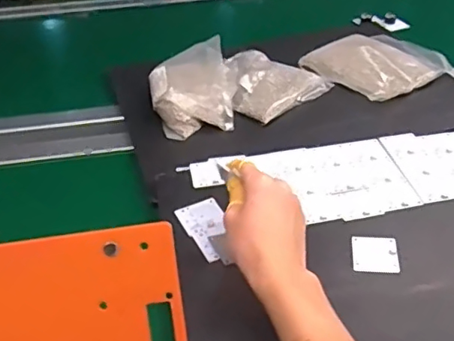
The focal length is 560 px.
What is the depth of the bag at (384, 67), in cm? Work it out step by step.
Opposite edges: (298, 61), (451, 68)
Real size ≈ 23.3 cm
Size in pixels = √((451 − 298)² + (68 − 61)²) = 153 px
Depth = focal length × real size / size in pixels = 560 × 23.3 / 153 = 85.3 cm
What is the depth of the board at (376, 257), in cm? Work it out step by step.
Opposite edges: (352, 255), (398, 255)
Real size ≈ 4.7 cm
Size in pixels = 398 − 352 = 46 px
Depth = focal length × real size / size in pixels = 560 × 4.7 / 46 = 57.2 cm
